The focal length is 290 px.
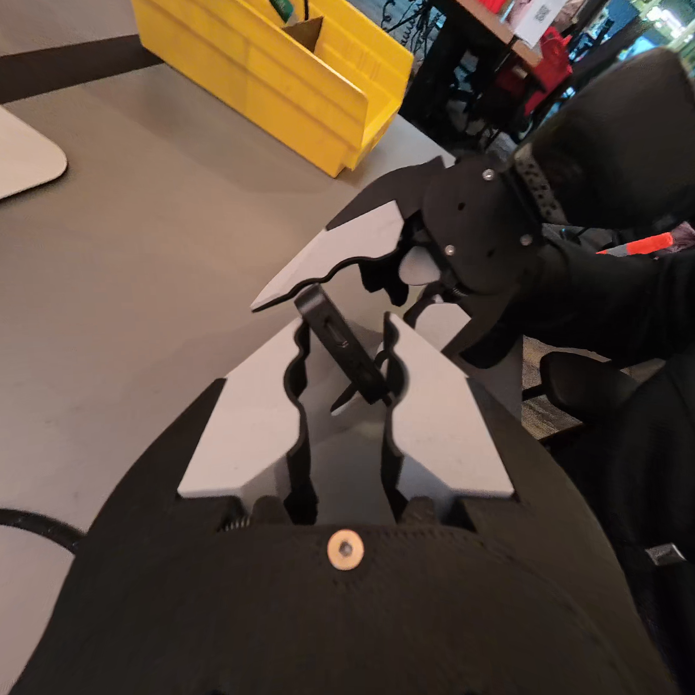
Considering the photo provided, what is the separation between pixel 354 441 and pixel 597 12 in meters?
3.06

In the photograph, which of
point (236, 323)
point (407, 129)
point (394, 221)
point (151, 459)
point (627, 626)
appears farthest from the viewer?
point (407, 129)

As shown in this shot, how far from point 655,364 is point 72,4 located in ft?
2.83

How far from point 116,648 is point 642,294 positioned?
445 mm

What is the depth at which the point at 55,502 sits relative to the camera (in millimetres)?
158

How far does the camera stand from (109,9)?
1.141ft

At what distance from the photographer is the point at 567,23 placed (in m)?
1.82

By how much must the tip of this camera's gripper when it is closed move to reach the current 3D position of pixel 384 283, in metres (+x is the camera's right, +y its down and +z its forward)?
(0.026, -0.031, 0.059)

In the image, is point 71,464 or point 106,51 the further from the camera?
point 106,51

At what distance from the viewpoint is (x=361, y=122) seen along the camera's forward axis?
0.32 meters

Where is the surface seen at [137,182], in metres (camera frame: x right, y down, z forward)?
(-0.189, -0.148, 0.262)

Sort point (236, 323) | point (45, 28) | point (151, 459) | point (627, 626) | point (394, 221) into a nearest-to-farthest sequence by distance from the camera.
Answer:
point (627, 626) → point (151, 459) → point (394, 221) → point (236, 323) → point (45, 28)

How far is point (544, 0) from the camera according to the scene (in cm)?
109.2

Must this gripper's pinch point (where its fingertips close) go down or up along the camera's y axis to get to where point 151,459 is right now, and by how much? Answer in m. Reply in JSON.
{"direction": "down", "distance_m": 0.042}

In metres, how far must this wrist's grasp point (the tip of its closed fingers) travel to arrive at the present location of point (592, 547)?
0.12

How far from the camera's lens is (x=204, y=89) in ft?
1.17

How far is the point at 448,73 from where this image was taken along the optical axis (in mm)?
1500

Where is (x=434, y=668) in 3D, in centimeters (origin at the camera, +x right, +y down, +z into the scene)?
(1.1, 4.2, 3.8)

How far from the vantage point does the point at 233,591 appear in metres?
0.04

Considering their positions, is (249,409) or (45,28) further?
(45,28)

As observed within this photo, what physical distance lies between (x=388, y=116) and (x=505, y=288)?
37.6 centimetres

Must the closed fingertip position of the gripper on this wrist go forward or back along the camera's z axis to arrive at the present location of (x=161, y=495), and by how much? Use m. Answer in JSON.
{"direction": "back", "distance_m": 0.091}

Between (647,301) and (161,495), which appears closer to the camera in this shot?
(161,495)

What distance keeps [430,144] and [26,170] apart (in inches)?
22.78

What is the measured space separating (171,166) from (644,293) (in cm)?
50.1

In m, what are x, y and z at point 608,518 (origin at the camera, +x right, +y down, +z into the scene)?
(0.186, 0.122, 0.208)

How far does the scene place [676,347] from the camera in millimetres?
299
